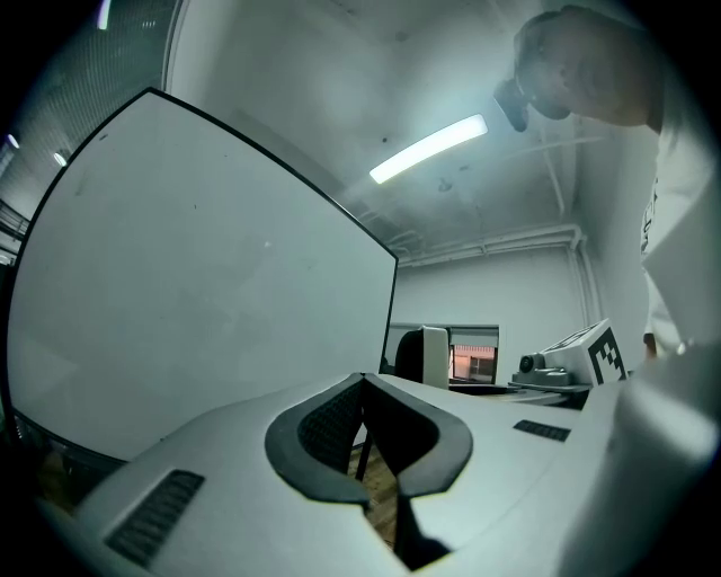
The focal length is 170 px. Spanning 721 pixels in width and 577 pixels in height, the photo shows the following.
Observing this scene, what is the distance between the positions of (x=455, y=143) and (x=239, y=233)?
1.724 meters

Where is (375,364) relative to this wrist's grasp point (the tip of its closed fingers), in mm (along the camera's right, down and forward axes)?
(53, 272, 572)

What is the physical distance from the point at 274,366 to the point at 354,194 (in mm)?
2889

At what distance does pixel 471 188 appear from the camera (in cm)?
188.2

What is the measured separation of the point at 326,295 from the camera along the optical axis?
0.530 meters

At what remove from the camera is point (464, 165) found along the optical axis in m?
1.638

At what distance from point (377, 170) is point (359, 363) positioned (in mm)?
1824

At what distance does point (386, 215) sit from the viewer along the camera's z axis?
2765mm

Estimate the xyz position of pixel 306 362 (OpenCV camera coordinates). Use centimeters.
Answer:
(-15.8, 21.7, 45.8)

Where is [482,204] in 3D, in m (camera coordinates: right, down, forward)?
(1.754, -1.205, 2.007)

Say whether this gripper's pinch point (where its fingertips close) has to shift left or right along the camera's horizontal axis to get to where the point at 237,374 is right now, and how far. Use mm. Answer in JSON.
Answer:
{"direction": "left", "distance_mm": 297}

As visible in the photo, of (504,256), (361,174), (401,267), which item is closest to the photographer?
(504,256)

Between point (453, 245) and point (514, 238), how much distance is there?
3.056 feet

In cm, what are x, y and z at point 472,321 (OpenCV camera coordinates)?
(160.5, 49.1, 217.5)

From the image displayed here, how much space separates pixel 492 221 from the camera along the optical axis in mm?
2113

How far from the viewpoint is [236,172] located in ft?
1.104

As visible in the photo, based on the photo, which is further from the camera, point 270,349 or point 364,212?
point 364,212

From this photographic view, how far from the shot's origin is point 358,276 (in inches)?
25.52

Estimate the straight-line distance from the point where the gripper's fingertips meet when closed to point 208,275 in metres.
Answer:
0.398

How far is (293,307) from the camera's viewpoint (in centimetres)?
44.8

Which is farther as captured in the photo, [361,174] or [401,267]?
[401,267]

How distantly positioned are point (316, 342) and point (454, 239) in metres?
2.821

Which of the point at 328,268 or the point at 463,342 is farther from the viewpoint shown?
the point at 463,342

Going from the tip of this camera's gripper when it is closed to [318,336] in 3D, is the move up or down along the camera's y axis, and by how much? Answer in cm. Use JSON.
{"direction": "down", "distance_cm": 9.4}

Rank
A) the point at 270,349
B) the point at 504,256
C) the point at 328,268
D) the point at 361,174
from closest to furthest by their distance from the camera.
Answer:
the point at 270,349, the point at 328,268, the point at 504,256, the point at 361,174

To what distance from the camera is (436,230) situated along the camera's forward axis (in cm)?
271.6

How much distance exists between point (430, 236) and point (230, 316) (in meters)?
3.012
